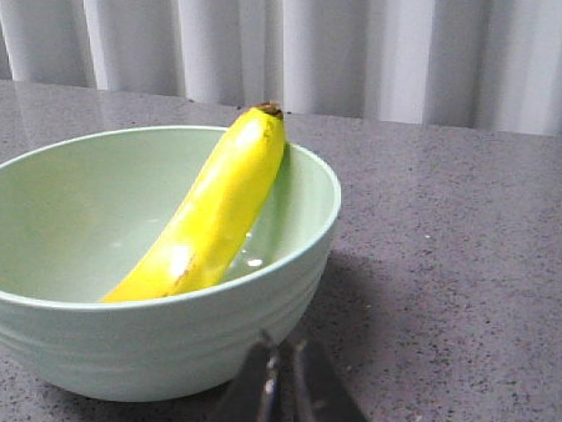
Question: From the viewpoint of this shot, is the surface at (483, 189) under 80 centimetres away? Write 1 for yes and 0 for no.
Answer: 1

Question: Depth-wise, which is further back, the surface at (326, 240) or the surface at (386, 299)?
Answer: surface at (386, 299)

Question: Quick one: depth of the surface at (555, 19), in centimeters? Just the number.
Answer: 59.5

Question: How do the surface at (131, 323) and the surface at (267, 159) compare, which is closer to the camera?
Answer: surface at (131, 323)

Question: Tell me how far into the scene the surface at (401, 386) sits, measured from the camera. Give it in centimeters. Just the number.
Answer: 31.7

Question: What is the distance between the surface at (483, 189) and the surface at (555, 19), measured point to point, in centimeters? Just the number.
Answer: 20.0

